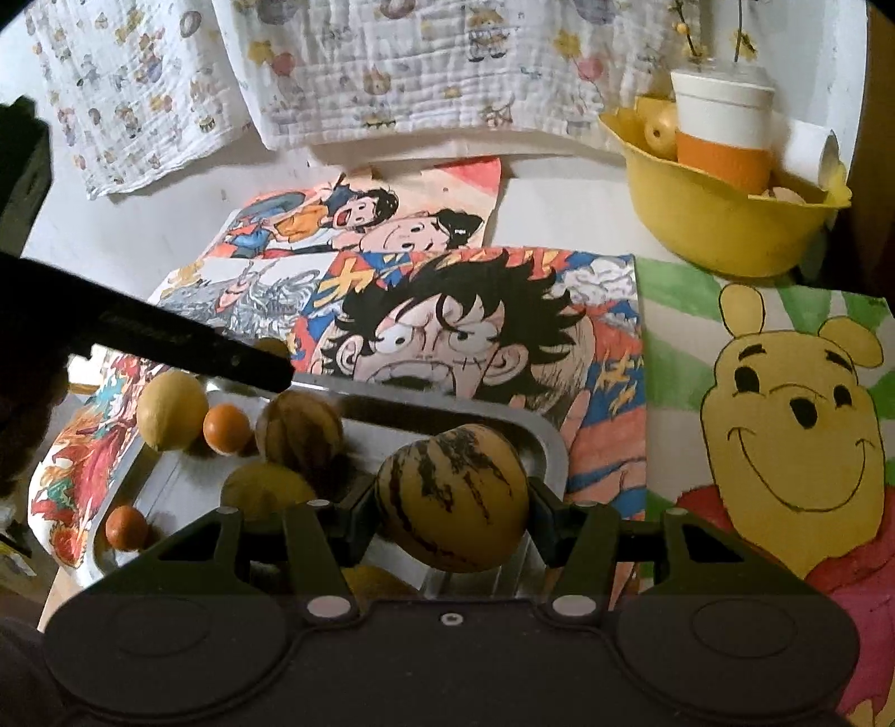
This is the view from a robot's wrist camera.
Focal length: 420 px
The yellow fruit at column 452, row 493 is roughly 4.4 centimeters across.
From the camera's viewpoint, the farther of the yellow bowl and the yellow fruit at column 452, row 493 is the yellow bowl.
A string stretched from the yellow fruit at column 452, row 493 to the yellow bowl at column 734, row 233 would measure 25.9 centimeters.
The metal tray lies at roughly 24.5 centimeters from the camera.
